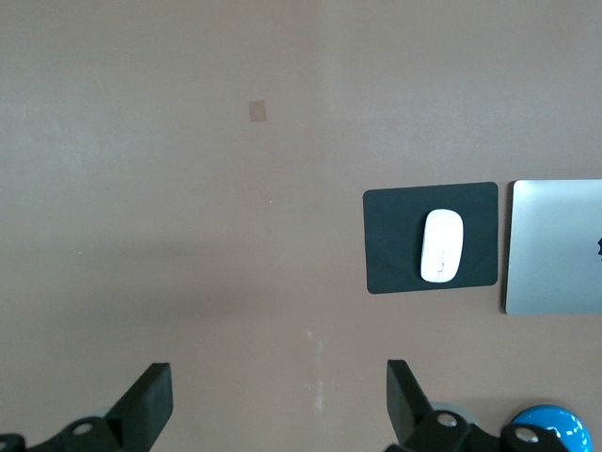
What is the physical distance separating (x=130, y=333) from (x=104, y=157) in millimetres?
277

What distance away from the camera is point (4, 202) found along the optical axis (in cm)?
54.6

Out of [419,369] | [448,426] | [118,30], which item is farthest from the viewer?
[419,369]

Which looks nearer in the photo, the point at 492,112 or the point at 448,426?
the point at 448,426

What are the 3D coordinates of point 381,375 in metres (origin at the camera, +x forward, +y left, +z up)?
(0.595, -0.127, -0.238)

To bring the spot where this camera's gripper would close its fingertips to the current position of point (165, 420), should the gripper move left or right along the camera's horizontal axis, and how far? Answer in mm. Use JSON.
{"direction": "left", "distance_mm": 44}

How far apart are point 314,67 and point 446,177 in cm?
25.5

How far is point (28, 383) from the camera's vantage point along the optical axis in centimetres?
58.9

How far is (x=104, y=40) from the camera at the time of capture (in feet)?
1.686

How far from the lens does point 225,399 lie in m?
0.598

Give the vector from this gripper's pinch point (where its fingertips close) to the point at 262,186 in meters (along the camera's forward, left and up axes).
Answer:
(0.384, 0.051, 0.127)

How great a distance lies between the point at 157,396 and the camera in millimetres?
137

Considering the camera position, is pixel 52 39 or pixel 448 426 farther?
pixel 52 39

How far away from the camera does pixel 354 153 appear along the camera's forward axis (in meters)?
0.543

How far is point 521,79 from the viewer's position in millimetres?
531

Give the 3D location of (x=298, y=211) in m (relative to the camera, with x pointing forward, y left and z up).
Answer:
(0.554, 0.008, 0.028)

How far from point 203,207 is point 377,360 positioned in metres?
0.368

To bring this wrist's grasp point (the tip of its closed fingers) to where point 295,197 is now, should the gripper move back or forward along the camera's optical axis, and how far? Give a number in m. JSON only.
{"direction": "forward", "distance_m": 0.387}

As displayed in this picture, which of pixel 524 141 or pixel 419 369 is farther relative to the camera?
pixel 419 369

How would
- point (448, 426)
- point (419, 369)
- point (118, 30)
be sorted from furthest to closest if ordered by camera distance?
point (419, 369)
point (118, 30)
point (448, 426)

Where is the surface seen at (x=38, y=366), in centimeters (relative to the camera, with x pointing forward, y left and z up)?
(58.5, 43.0, -22.1)

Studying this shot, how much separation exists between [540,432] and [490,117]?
1.776 ft

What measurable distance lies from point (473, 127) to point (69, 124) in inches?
23.54

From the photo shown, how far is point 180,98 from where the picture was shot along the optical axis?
0.528m

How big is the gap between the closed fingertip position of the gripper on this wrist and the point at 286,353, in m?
0.445

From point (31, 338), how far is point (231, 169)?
42.3cm

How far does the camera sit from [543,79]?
0.531 metres
